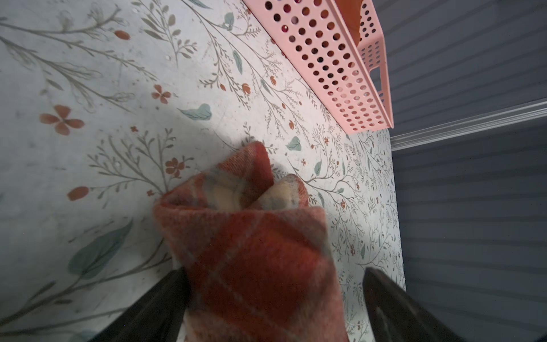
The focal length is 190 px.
Of the two, the point at (390, 161) and the point at (390, 230), the one nearest the camera is the point at (390, 230).
Looking through the camera, the point at (391, 296) is about 7.4cm away.
The point at (122, 257) is at a depth of 10.6cm.
As for the point at (473, 114) and the point at (469, 62), the farther away is the point at (473, 114).
The distance between the lens and the point at (113, 99) is 11.5cm.
The distance separating the point at (391, 296) and the point at (390, 161) is roughly 69.9cm.
